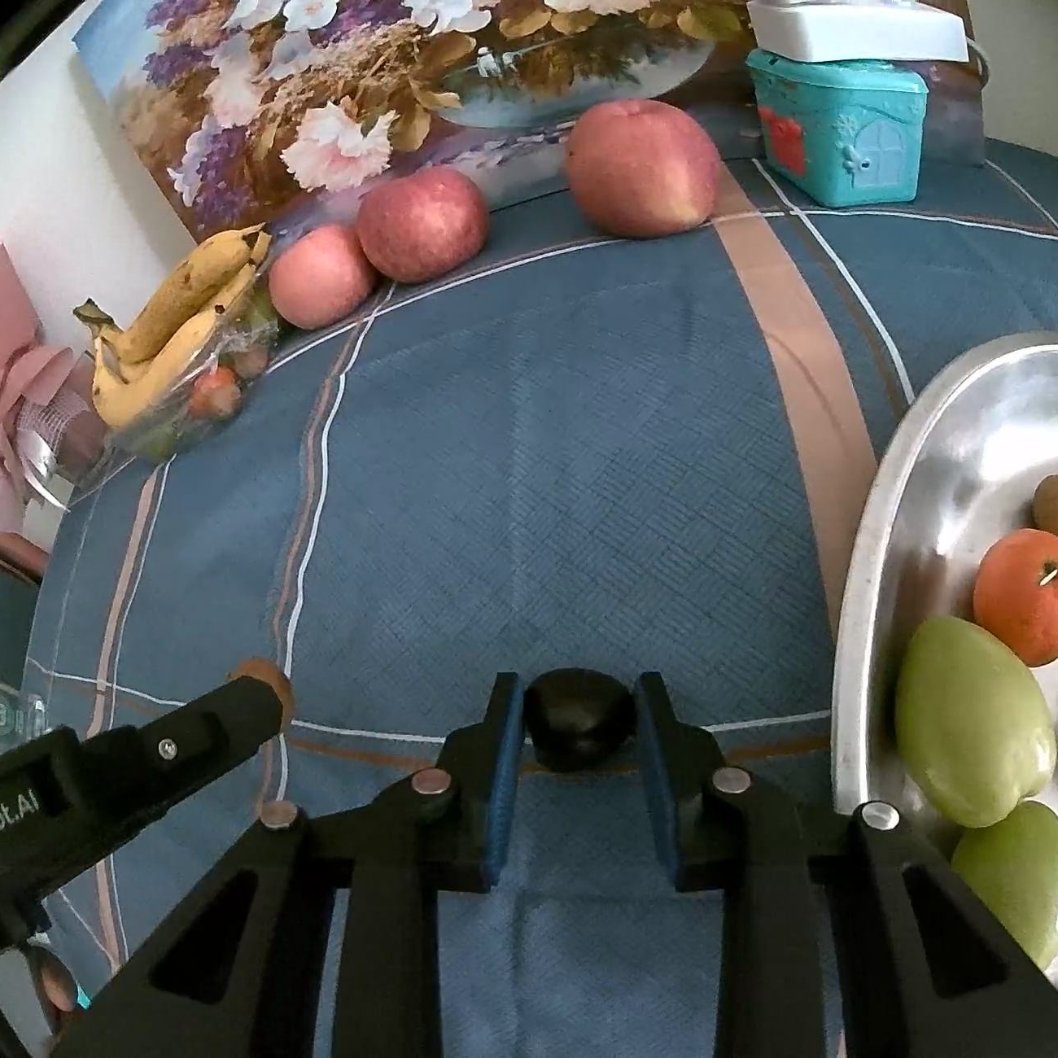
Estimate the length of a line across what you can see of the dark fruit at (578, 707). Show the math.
Real size ≈ 2.6 cm
Endpoints: (577, 667), (582, 770)
Size in the image = √((582 − 577)² + (770 − 667)²) = 103 px
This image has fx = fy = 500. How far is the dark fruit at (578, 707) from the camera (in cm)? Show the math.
Distance from the camera = focal length × real size / size in the image = 500 × 2.6 / 103 = 12.6 cm
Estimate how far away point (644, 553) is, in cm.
14.5
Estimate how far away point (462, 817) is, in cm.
7.3
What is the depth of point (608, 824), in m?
0.120
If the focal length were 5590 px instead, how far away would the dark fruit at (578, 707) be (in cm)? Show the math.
Distance from the camera = focal length × real size / size in the image = 5590 × 2.6 / 103 = 141.1 cm
